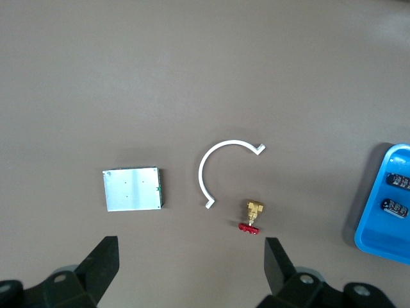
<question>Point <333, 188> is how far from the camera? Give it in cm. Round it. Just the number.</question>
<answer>59</answer>
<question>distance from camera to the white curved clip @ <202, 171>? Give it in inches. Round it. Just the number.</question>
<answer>24</answer>
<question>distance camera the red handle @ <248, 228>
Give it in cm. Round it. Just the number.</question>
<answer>57</answer>
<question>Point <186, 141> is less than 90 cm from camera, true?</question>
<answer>yes</answer>
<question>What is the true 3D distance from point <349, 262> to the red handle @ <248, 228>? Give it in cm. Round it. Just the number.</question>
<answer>28</answer>
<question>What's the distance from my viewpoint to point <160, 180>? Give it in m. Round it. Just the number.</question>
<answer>0.61</answer>
